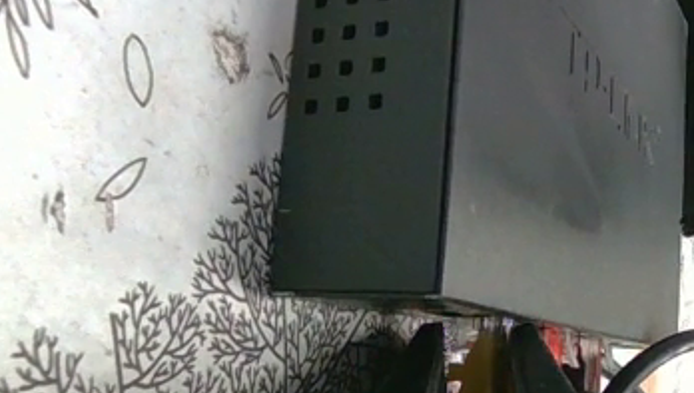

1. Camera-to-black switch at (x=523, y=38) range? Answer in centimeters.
12.7 cm
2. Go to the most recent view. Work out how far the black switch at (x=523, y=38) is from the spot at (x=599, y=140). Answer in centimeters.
4.4 cm
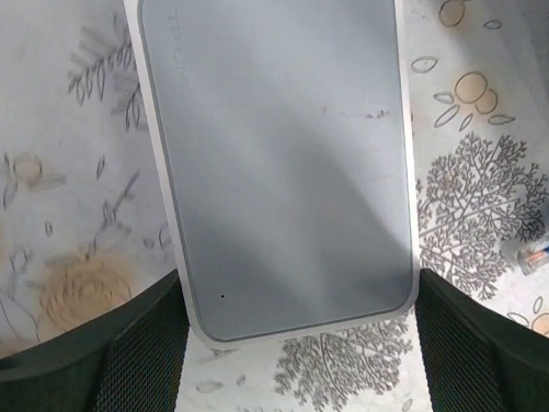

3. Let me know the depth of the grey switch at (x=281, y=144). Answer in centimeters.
12.8 cm
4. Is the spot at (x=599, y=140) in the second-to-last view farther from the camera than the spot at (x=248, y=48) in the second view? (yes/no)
Yes
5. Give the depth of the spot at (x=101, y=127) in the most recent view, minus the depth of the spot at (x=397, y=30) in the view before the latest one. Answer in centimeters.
3.0 cm
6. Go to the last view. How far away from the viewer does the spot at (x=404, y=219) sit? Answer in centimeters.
13.5 cm
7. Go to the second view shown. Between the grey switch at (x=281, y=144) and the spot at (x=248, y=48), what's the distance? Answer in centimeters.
2.6 cm
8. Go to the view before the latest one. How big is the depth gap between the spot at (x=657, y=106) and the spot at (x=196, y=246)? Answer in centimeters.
10.2 cm
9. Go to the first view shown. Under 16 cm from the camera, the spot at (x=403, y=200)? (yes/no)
Yes
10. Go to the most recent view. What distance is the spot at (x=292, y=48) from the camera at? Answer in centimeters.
12.4 cm
